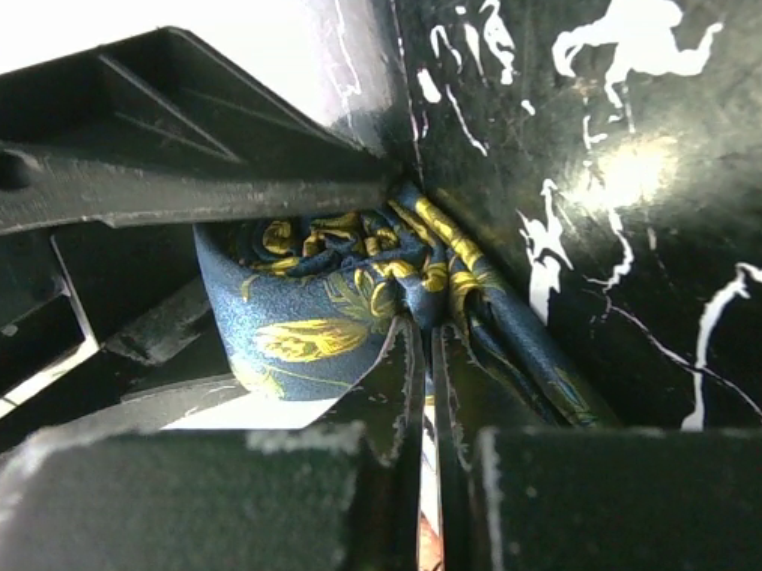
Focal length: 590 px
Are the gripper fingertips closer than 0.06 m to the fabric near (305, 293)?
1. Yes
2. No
1.
